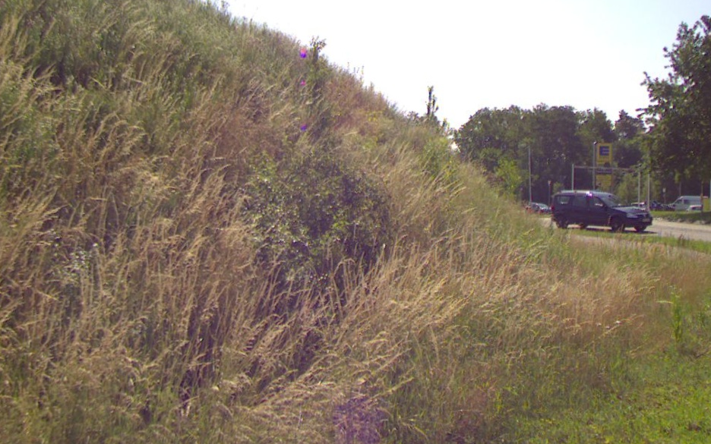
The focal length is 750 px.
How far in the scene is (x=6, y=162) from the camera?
572 cm

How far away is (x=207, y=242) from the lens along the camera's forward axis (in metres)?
6.15

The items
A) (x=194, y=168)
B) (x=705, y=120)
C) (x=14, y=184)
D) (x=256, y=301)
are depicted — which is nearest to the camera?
(x=14, y=184)

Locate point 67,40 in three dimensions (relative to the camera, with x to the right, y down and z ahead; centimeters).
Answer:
(-330, -200, 834)

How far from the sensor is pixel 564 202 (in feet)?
114

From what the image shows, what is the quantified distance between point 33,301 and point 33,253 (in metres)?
1.00

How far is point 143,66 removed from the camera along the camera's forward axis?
356 inches

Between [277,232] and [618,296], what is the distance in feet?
16.6

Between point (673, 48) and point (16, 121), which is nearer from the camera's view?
point (16, 121)

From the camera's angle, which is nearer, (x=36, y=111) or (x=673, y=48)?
(x=36, y=111)

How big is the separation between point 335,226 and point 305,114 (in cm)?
339

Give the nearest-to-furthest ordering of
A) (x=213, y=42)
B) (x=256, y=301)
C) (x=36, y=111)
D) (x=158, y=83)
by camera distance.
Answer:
(x=256, y=301)
(x=36, y=111)
(x=158, y=83)
(x=213, y=42)

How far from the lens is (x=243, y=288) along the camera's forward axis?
555 cm

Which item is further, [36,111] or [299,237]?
[36,111]

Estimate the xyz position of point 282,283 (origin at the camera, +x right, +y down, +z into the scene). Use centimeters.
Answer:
(-61, 48, 615)

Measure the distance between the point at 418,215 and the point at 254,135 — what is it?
86.3 inches

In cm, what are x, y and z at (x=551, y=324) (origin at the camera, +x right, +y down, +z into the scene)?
(202, 102, 805)

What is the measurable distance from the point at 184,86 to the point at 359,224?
3.99 metres

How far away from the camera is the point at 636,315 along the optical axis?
8.98 metres

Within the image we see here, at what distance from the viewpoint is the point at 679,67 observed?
1510 inches

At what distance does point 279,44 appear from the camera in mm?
14245

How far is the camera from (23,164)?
556 cm

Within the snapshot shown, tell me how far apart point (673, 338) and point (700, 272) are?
4188mm
